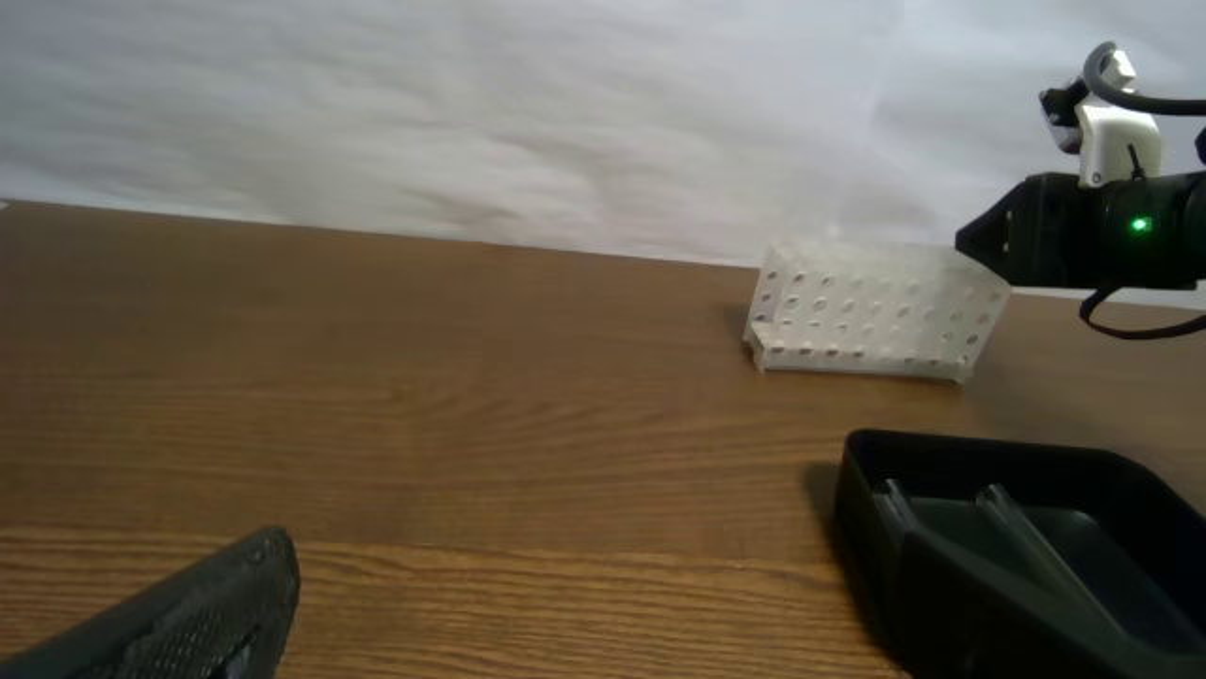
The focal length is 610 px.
The length of the translucent white rack located at (x=869, y=308) is about 19 cm.
The physical width of the translucent white rack located at (x=869, y=308) comes out to 10 cm.
